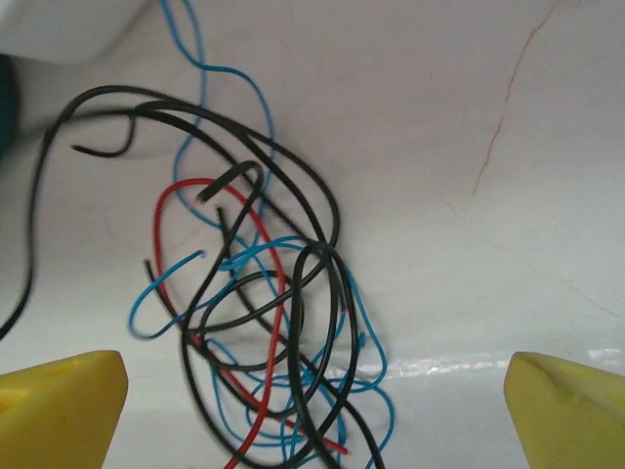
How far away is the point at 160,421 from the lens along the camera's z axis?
23.3 cm

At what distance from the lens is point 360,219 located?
0.17m

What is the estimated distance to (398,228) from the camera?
167mm

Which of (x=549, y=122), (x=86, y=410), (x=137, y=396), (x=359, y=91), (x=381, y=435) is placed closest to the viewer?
(x=86, y=410)

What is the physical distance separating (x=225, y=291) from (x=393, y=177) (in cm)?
10.2

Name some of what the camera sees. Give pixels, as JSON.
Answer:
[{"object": "cables", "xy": [283, 322]}]

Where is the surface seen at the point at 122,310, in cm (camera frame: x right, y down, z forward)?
(-11.3, 4.5, 22.9)

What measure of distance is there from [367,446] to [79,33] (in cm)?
23.6

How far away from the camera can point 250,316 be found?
0.19 meters

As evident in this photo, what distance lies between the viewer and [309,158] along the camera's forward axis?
0.17 m

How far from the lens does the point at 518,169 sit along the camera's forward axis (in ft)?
0.48

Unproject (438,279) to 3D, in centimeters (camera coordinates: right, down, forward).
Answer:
(5.5, 1.9, 16.5)

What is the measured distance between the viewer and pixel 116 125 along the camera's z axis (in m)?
0.21

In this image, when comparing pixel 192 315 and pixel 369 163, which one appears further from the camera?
pixel 192 315

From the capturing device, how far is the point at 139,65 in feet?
0.65

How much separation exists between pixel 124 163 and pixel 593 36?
0.22 metres

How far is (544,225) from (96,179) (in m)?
0.23

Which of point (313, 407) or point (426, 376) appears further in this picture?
point (313, 407)
